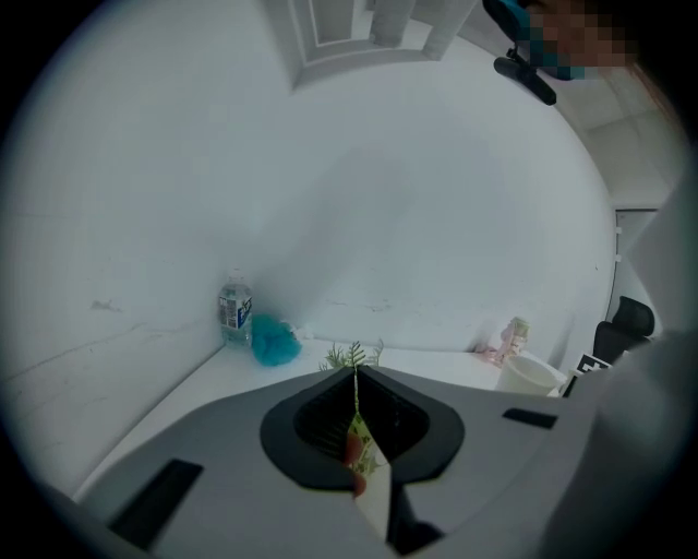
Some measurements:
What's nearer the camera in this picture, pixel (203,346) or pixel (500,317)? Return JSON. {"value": "pixel (203,346)"}
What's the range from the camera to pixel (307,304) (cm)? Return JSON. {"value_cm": 47.6}
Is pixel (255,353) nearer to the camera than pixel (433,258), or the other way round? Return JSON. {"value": "pixel (255,353)"}
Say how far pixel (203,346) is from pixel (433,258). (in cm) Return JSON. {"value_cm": 63.9}
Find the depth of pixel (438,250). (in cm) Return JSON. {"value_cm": 46.1}
